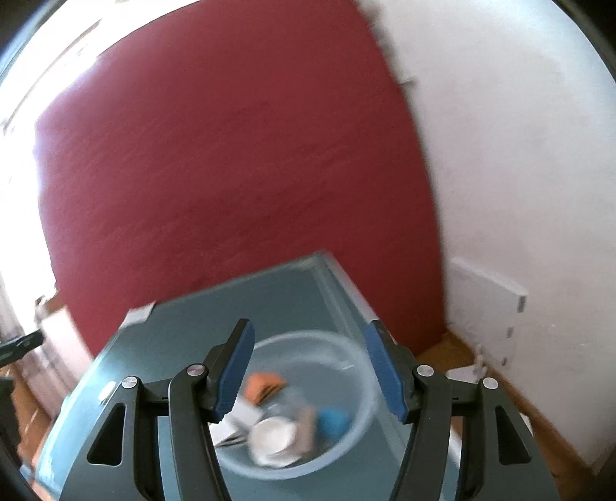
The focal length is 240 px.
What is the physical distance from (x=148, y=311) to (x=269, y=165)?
63.3cm

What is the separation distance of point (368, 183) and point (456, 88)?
1.469 ft

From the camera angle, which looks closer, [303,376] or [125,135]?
[303,376]

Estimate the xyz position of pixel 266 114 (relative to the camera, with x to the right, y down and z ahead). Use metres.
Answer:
(-0.131, -0.455, 0.624)

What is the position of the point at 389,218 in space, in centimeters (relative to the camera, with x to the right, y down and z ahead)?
(27.8, -15.0, 77.7)

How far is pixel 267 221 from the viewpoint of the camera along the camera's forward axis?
2.347ft

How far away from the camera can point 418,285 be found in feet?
2.869

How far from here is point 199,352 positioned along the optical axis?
424mm

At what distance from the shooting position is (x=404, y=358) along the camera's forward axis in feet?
0.253

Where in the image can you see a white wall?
[519, 192]

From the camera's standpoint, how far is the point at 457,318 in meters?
0.898

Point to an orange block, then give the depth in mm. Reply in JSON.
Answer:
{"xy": [261, 385], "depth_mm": 271}

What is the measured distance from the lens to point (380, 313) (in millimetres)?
875

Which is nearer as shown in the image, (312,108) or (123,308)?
(312,108)

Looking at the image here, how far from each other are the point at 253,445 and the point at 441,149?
915 millimetres

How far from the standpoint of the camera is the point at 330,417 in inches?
8.34

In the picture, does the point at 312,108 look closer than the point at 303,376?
No

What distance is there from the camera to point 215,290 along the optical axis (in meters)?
0.698

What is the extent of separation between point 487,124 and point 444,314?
0.821m
